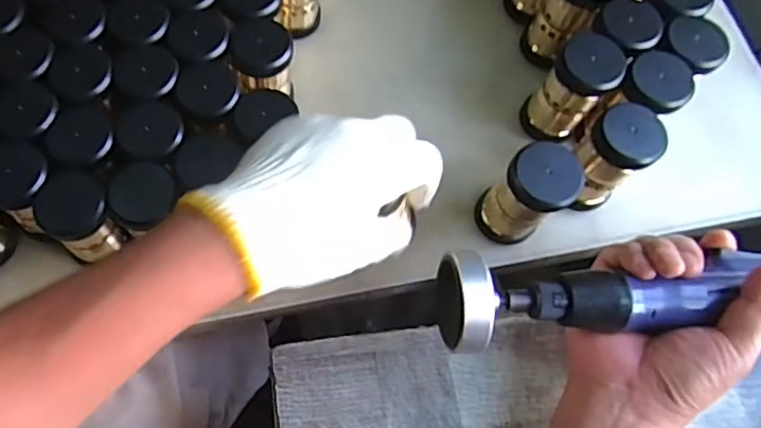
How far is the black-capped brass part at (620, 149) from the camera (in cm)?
42.2
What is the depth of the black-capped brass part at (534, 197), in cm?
41.6
